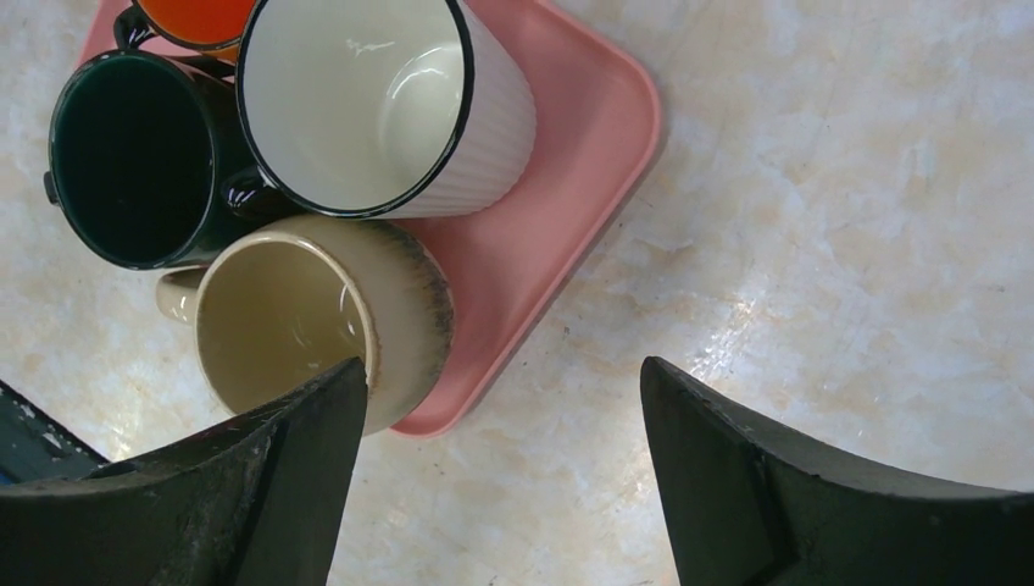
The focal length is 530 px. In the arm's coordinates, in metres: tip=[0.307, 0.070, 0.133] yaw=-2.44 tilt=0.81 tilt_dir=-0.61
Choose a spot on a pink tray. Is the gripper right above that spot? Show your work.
Pink tray: pixel (507, 250)
Spot straight below the gripper: (568, 317)
Offset right in the image ≈ -0.031 m
Offset up in the image ≈ 0.033 m
Image right, in the arm's axes = (cos(yaw), sin(yaw)) = (cos(-2.44), sin(-2.44)) = (-0.764, -0.645)
Image up, in the arm's axes = (-sin(yaw), cos(yaw)) = (0.645, -0.764)
Move = offset right · image right + offset up · image up = -0.031 · (-0.764, -0.645) + 0.033 · (0.645, -0.764) = (0.045, -0.005) m
Target = tip + move = (0.307, 0.070) + (0.045, -0.005) = (0.352, 0.065) m
Distance to move = √(0.045² + (-0.005)²) = 0.045 m
Lined up (within 0.02 m)? 0.045 ≥ 0.02, so no
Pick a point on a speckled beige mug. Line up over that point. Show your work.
Speckled beige mug: pixel (321, 292)
Spot straight below the gripper: (568, 317)
Offset right in the image ≈ -0.108 m
Offset up in the image ≈ 0.013 m
Image right, in the arm's axes = (cos(yaw), sin(yaw)) = (cos(-2.44), sin(-2.44)) = (-0.764, -0.645)
Image up, in the arm's axes = (-sin(yaw), cos(yaw)) = (0.645, -0.764)
Move = offset right · image right + offset up · image up = -0.108 · (-0.764, -0.645) + 0.013 · (0.645, -0.764) = (0.091, 0.060) m
Target = tip + move = (0.307, 0.070) + (0.091, 0.060) = (0.398, 0.130) m
Distance to move = √(0.091² + 0.060²) = 0.109 m
Lined up before moving (within 0.02 m)? 0.109 ≥ 0.02, so no
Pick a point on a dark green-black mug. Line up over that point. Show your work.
Dark green-black mug: pixel (153, 186)
Spot straight below the gripper: (568, 317)
Offset right in the image ≈ -0.191 m
Offset up in the image ≈ 0.062 m
Image right, in the arm's axes = (cos(yaw), sin(yaw)) = (cos(-2.44), sin(-2.44)) = (-0.764, -0.645)
Image up, in the arm's axes = (-sin(yaw), cos(yaw)) = (0.645, -0.764)
Move = offset right · image right + offset up · image up = -0.191 · (-0.764, -0.645) + 0.062 · (0.645, -0.764) = (0.186, 0.076) m
Target = tip + move = (0.307, 0.070) + (0.186, 0.076) = (0.493, 0.146) m
Distance to move = √(0.186² + 0.076²) = 0.201 m
Lined up before moving (within 0.02 m)? 0.201 ≥ 0.02, so no
